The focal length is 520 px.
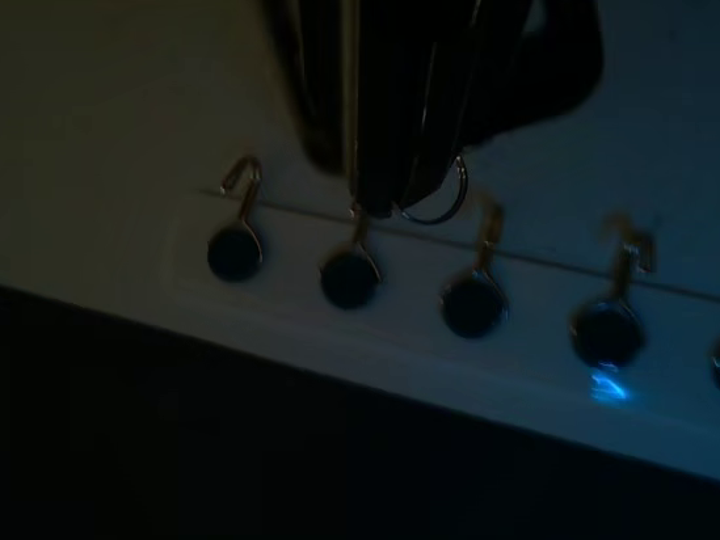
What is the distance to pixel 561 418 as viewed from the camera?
18.0cm

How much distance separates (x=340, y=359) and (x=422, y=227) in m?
0.058

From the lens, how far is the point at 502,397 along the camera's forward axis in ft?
0.600

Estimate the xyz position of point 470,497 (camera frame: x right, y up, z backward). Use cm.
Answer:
(4.0, -8.2, -18.5)

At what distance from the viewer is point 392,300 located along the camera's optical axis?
0.185 metres

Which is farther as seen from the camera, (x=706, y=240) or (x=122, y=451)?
(x=122, y=451)

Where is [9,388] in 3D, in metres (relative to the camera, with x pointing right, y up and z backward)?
(-0.148, -0.050, -0.213)

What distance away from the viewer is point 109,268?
204 mm

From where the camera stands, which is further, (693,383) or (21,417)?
(21,417)

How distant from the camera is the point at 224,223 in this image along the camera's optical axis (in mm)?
193

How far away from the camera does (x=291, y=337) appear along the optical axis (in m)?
0.194

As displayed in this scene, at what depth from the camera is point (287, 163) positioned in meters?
0.187

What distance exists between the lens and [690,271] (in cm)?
16.8

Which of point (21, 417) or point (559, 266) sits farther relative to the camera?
point (21, 417)

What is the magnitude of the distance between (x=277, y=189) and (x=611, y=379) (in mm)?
133

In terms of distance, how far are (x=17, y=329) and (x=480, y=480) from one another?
195mm

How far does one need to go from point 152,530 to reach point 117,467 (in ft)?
0.095

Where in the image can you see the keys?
(432, 197)
